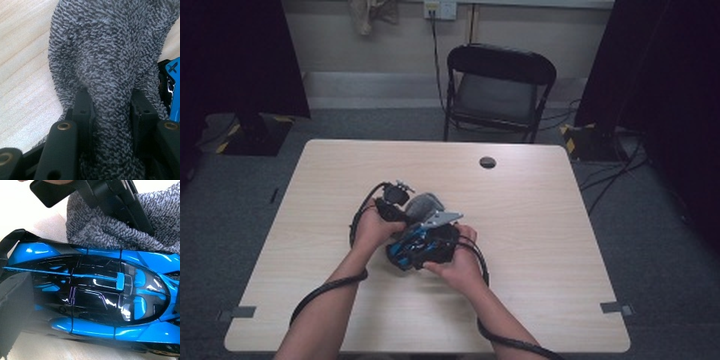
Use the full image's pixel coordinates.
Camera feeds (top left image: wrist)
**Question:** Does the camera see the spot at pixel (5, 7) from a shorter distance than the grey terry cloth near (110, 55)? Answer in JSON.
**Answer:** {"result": false}

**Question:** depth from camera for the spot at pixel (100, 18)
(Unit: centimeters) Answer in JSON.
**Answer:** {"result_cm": 7}

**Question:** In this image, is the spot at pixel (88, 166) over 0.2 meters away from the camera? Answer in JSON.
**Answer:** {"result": false}

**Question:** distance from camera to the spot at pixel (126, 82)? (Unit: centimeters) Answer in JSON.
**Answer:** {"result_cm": 7}

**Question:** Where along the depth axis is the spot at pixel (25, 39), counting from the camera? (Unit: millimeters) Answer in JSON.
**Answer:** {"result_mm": 129}

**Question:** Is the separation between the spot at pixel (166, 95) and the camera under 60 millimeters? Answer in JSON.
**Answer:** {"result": false}

